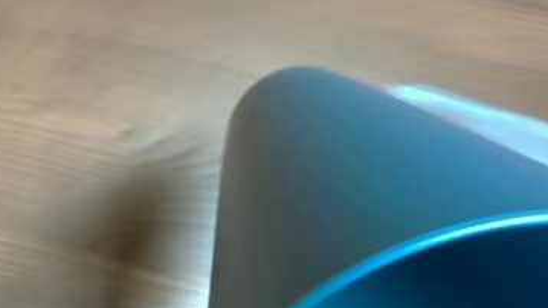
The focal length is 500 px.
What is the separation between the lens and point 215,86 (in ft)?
1.60

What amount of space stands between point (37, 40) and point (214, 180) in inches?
8.45

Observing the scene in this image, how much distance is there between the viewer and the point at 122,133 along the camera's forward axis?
45.4 centimetres

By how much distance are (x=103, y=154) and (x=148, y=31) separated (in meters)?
0.13

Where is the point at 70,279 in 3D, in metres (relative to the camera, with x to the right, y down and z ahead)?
(-0.180, 0.112, 0.418)

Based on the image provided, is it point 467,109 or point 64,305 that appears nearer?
point 64,305

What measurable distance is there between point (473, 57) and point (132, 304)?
437 mm

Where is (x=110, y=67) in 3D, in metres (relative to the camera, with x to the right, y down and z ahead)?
(-0.157, -0.083, 0.463)

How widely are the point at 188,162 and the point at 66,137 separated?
0.12 m

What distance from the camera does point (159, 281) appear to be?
1.434 ft

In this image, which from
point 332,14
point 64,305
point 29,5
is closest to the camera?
point 64,305

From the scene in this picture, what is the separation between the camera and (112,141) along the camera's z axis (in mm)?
450

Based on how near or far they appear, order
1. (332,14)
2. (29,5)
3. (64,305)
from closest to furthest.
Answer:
(64,305)
(29,5)
(332,14)

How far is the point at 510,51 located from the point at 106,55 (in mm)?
433

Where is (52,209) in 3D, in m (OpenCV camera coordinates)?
(-0.200, 0.050, 0.425)

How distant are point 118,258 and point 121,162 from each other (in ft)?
0.29

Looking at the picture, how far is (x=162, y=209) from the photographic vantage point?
0.45 m

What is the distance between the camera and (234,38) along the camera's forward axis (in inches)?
19.71

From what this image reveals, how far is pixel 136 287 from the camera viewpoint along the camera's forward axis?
16.96 inches

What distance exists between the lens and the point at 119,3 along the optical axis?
1.567ft

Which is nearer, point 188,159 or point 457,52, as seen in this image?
point 188,159

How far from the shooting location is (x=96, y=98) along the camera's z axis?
1.491 ft

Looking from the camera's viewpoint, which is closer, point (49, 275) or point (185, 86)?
point (49, 275)
